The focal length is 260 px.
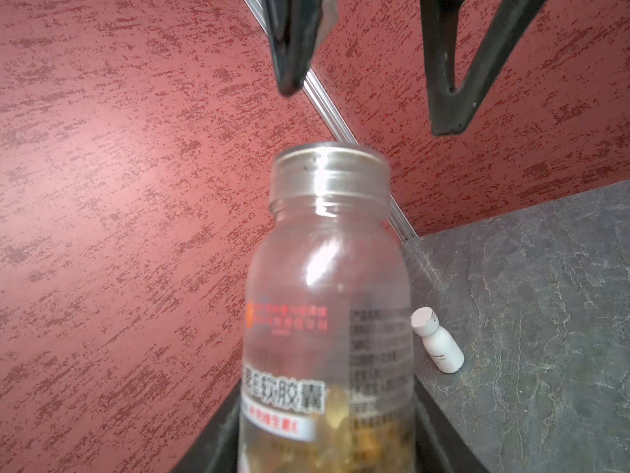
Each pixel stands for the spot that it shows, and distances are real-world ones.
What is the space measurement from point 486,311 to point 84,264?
1.890 feet

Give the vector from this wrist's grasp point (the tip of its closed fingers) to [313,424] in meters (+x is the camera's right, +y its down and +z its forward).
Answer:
(-0.004, -0.013, -0.037)

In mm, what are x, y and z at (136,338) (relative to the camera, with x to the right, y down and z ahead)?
(-270, 145, 417)

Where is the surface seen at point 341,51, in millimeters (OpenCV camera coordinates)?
(64, -403, 616)

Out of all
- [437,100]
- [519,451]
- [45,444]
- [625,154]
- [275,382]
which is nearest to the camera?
[275,382]

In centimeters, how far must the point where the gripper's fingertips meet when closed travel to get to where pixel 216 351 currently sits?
43.5

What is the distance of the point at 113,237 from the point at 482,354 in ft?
1.777

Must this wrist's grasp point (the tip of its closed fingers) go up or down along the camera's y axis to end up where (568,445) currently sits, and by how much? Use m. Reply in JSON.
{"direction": "down", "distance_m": 0.103}

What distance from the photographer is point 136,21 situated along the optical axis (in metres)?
0.515

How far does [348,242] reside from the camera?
0.069 metres

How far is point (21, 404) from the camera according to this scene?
34.8 centimetres

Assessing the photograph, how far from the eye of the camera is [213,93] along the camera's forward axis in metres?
0.566

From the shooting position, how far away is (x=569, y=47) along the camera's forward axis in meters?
0.383

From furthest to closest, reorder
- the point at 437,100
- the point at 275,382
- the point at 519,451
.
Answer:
the point at 519,451
the point at 437,100
the point at 275,382

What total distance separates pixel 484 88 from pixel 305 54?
70 mm

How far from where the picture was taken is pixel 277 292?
0.218ft

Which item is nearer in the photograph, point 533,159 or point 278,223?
point 278,223

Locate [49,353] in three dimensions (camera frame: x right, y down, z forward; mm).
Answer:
(-351, 144, 368)

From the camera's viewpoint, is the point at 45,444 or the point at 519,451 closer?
the point at 519,451

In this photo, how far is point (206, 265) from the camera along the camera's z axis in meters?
0.489

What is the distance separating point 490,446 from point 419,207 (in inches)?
21.90

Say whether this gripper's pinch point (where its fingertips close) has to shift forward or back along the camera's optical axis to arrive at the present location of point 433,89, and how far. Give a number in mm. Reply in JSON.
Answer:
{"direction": "forward", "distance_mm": 18}

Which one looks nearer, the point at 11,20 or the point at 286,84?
the point at 286,84

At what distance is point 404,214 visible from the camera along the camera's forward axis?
2.481ft

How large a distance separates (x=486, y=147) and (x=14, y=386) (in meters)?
0.822

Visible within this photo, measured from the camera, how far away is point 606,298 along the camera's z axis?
0.265 metres

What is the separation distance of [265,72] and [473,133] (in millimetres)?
491
